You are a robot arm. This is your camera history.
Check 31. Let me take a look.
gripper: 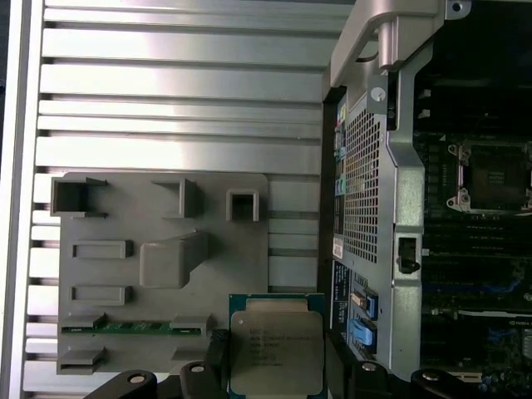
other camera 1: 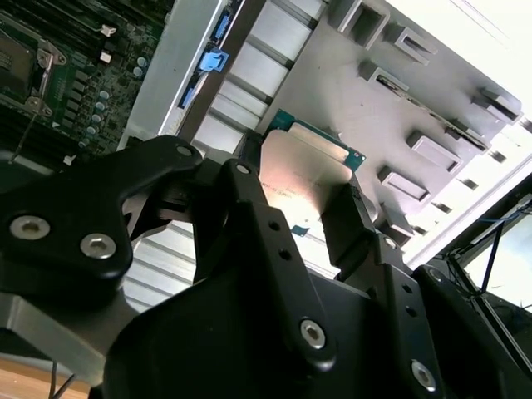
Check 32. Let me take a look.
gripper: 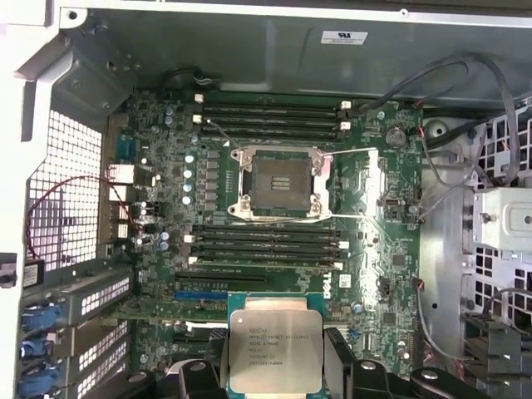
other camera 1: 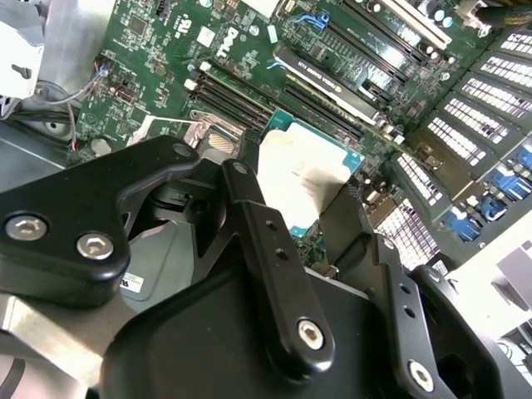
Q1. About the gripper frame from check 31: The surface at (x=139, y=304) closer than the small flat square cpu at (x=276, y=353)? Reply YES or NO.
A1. NO

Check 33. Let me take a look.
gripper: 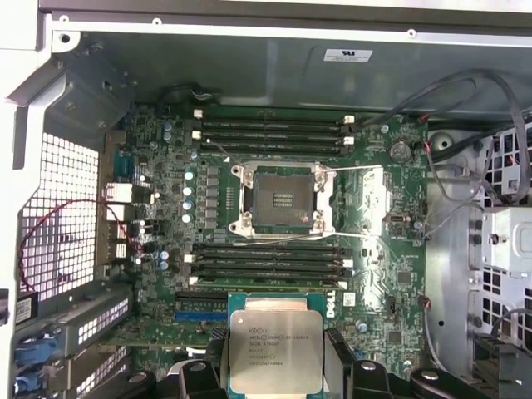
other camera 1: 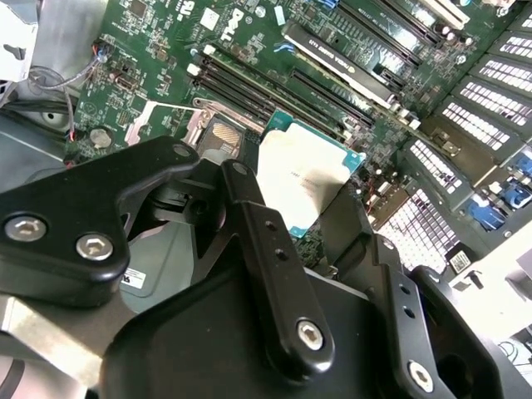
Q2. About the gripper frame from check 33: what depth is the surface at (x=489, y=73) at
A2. 0.224 m

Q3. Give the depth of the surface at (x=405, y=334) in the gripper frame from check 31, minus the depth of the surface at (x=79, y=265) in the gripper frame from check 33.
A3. -0.079 m

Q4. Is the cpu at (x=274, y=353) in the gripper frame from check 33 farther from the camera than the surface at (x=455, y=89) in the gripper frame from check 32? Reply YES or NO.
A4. NO

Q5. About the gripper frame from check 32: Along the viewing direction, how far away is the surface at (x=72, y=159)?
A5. 0.250 m

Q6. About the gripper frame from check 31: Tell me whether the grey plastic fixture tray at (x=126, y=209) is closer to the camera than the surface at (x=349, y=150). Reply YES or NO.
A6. NO

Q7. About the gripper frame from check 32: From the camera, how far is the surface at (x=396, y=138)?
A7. 0.330 m

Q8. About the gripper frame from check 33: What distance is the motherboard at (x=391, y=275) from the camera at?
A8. 0.323 m

